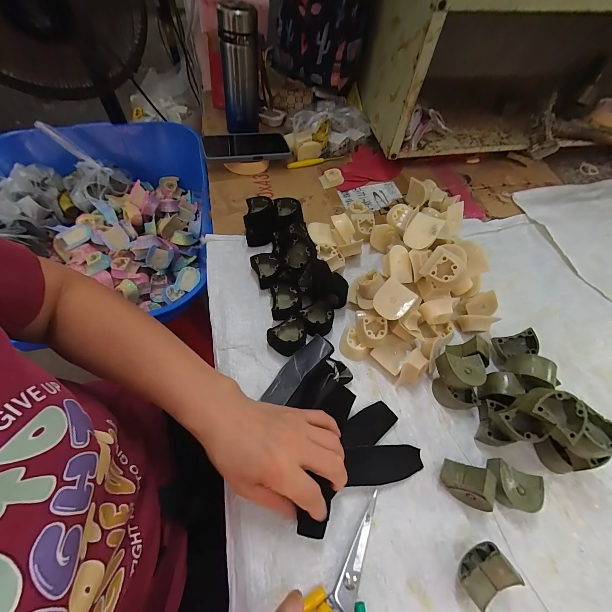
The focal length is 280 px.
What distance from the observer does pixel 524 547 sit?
0.288 metres

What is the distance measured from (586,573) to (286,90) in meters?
0.864

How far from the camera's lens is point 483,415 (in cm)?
33.8

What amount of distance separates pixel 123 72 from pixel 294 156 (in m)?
0.457

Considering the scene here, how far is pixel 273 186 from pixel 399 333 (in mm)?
373

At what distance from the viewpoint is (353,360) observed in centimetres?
37.9

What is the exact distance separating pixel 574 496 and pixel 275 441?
13.53 inches

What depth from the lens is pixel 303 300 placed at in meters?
0.386

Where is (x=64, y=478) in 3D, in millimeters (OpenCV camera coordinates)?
(-139, 100, 164)

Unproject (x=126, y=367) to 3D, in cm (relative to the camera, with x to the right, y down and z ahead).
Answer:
(-15.9, 5.4, 25.2)

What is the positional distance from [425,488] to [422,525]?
0.112 ft

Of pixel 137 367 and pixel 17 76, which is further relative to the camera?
pixel 17 76

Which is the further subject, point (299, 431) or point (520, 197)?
point (520, 197)

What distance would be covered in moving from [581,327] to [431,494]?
13.12 inches

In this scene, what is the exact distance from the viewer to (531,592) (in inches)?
10.66

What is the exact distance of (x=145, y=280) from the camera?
1.830 feet

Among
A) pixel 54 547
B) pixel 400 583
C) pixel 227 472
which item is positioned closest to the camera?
pixel 54 547

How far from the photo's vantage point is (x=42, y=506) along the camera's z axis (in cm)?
15.2

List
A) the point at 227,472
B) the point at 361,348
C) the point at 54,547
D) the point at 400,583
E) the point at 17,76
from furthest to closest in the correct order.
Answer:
the point at 17,76
the point at 361,348
the point at 400,583
the point at 227,472
the point at 54,547

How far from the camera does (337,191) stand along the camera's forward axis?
550mm

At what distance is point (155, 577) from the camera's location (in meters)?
0.277

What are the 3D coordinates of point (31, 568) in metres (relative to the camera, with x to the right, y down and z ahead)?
(-0.136, 0.130, 0.141)

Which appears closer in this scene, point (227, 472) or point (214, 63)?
point (227, 472)
